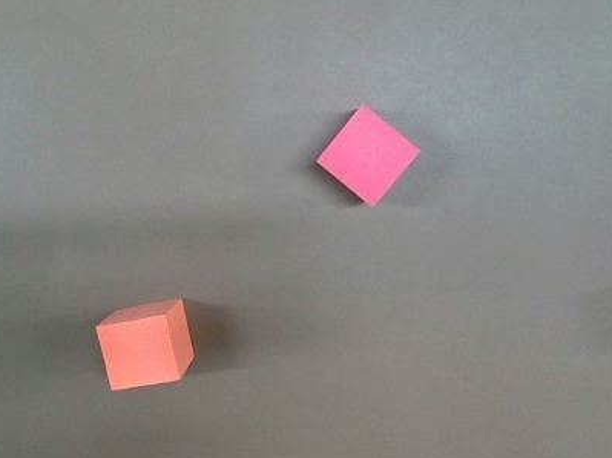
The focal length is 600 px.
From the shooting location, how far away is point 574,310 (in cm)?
54.5

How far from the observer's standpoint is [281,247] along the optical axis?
54.7cm

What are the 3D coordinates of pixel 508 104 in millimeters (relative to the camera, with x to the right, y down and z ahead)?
(178, -109, 524)

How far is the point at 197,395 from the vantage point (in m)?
0.57

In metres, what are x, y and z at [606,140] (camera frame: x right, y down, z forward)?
(0.268, -0.079, 0.525)

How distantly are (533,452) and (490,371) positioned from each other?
9.8 cm

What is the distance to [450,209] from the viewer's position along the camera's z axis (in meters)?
0.54

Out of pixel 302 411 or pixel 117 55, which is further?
pixel 302 411

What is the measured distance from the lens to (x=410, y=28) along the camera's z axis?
1.705ft

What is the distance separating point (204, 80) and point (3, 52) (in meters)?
0.18

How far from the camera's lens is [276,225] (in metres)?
0.55

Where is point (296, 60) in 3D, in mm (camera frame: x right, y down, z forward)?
(-8, -145, 526)

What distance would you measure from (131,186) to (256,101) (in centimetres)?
13.6

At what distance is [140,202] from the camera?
54.6 cm

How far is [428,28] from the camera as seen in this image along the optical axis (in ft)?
1.70

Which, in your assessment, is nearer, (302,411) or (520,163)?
(520,163)

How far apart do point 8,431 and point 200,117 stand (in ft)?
1.19

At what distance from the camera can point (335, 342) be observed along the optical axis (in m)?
0.56

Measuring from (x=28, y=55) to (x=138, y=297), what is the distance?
23.2cm

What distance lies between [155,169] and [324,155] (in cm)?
16.2
